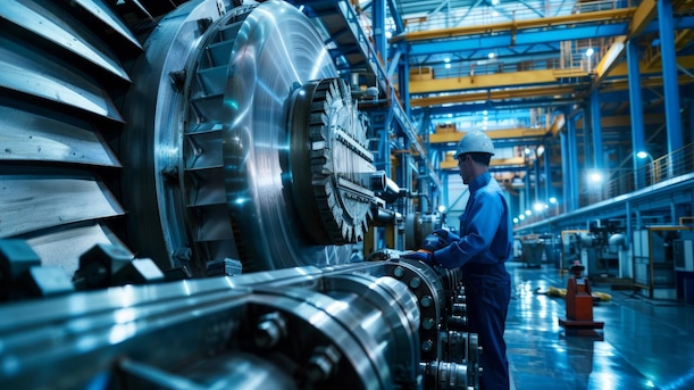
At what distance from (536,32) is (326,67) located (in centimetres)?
1073

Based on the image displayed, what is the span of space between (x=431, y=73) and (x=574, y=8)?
14.6ft

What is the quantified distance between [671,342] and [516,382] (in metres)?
2.46

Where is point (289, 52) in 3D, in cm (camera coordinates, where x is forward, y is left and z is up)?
(203, 25, 62)

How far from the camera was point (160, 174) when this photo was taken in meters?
1.60

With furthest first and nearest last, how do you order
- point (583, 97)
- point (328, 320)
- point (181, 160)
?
point (583, 97), point (181, 160), point (328, 320)

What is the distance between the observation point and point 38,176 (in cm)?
131

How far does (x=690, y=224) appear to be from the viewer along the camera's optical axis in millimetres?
8680

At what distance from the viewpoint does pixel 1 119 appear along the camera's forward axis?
123 centimetres

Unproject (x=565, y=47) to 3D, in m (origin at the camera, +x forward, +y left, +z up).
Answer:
(14.80, -6.86, 4.64)

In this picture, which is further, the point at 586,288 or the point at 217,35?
the point at 586,288

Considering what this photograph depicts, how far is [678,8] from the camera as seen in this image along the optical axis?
9966 millimetres

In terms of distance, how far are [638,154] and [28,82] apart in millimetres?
12735

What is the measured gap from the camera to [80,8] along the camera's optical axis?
146cm

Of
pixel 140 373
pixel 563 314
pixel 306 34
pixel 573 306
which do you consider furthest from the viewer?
pixel 563 314

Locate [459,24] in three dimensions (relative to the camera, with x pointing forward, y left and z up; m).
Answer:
(13.65, -3.26, 4.95)

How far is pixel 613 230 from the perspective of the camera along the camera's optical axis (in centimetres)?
1105

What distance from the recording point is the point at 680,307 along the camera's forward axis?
720cm

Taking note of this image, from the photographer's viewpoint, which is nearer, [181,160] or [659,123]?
[181,160]

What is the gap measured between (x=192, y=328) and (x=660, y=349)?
16.7ft

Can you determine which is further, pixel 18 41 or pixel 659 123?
pixel 659 123

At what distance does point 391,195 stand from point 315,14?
1.91 metres

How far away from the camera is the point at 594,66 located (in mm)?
15309
